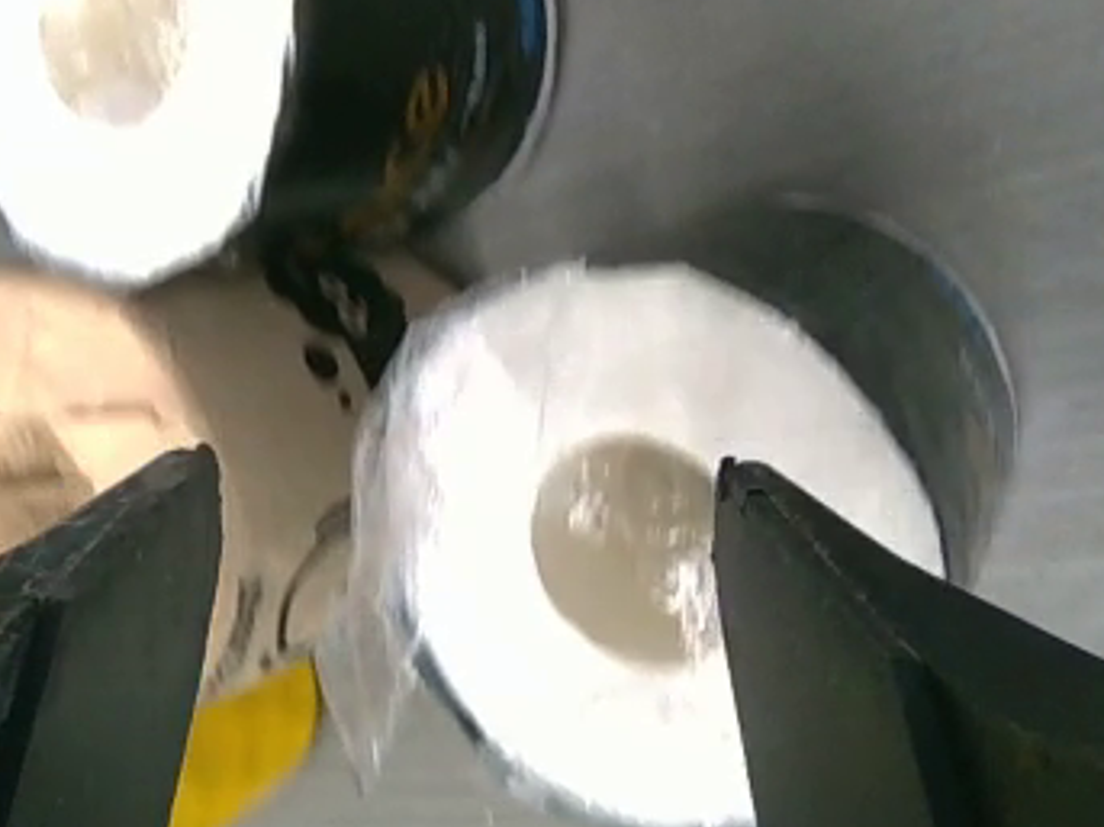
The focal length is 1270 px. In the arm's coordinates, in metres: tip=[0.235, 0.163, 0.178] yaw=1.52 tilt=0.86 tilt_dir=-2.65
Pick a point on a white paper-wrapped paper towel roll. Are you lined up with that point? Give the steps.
White paper-wrapped paper towel roll: at (552, 429)
Going straight down, the gripper lands at: (649, 396)
Error right in the picture ≈ -0.017 m
Error up in the picture ≈ -0.008 m
Picture right, in the arm's axes = (cos(yaw), sin(yaw)) = (cos(1.52), sin(1.52)) = (0.051, 0.999)
Picture up, in the arm's axes = (-sin(yaw), cos(yaw)) = (-0.999, 0.051)
Move = error right × picture right + error up × picture up = -0.017 × (0.051, 0.999) + (-0.008) × (-0.999, 0.051) = (0.007, -0.017) m
Target = tip + move = (0.235, 0.163) + (0.007, -0.017) = (0.242, 0.146) m
Length of the move = √(0.007² + (-0.017)²) = 0.018 m
Lined up (within 0.02 m)? 0.018 < 0.02, so yes
